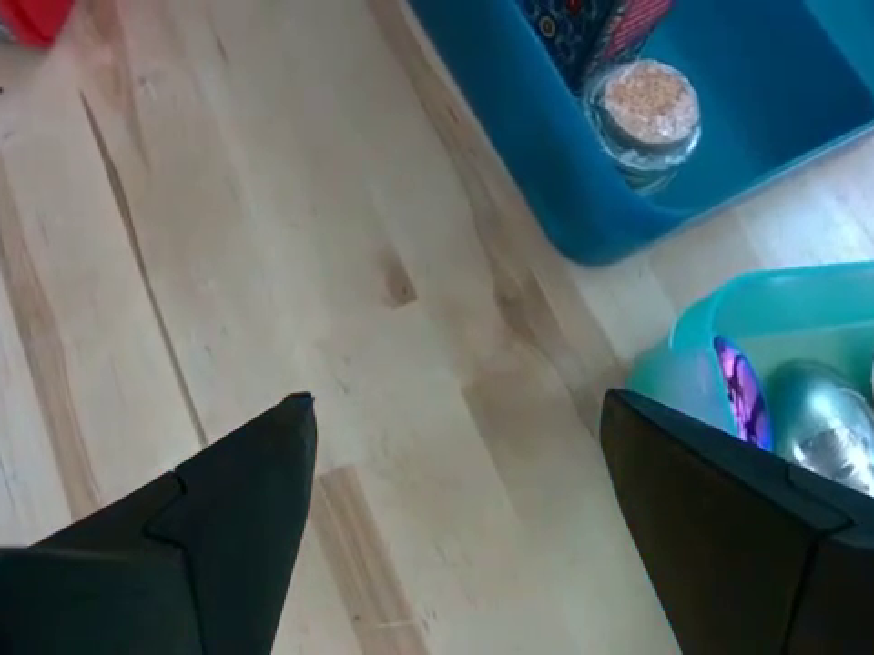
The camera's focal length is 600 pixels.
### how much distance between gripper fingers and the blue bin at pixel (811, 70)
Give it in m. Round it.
0.26 metres

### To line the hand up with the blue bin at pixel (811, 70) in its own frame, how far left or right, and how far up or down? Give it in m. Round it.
0.16 metres right and 0.07 metres up

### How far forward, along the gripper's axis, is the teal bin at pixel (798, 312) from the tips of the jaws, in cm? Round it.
10 centimetres

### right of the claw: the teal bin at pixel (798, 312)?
yes

